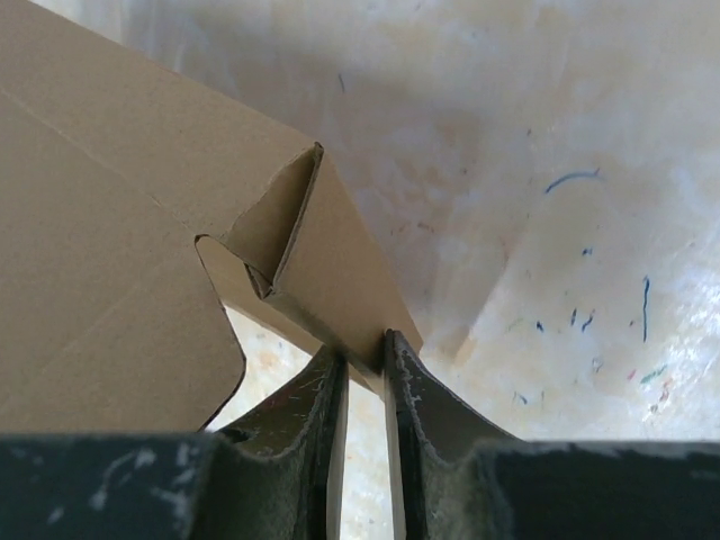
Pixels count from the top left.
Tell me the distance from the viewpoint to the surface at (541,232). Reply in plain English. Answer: It's roughly 18.5 cm from the lens.
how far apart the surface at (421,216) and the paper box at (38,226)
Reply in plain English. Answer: I get 13.9 cm.
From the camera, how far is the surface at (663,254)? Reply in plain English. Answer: About 16.6 cm from the camera.
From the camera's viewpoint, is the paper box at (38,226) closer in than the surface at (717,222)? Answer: Yes
